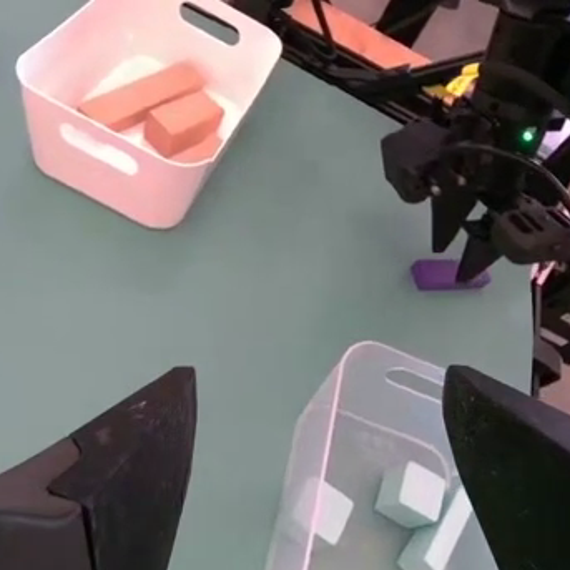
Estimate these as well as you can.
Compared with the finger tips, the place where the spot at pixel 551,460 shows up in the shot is lower.
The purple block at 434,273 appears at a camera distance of 47.4 cm.
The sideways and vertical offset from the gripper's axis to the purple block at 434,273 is 13.3 cm right and 8.0 cm down.
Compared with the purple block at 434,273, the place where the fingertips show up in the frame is lower.
